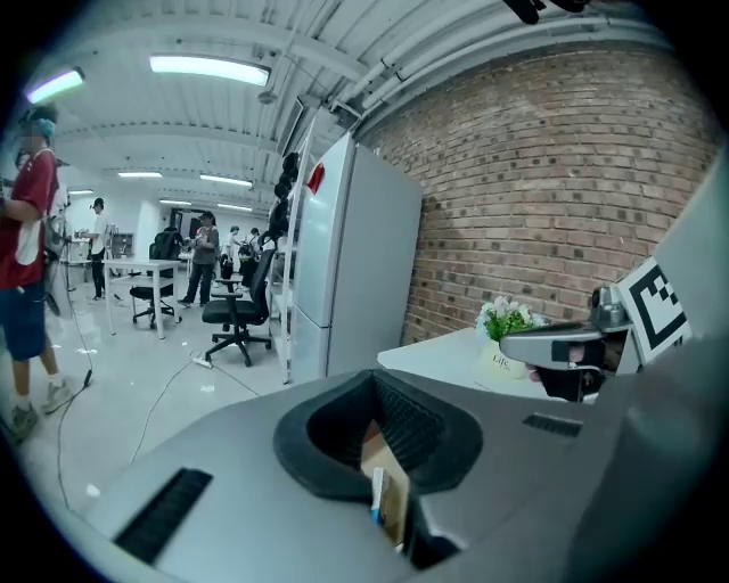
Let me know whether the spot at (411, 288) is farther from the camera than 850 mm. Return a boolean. true
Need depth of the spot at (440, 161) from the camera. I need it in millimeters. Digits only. 886
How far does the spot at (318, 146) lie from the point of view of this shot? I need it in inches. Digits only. 41.3
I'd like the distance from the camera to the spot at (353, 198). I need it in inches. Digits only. 26.6
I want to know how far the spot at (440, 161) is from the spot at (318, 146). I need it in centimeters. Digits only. 88.5
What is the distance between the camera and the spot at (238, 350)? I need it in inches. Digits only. 55.0
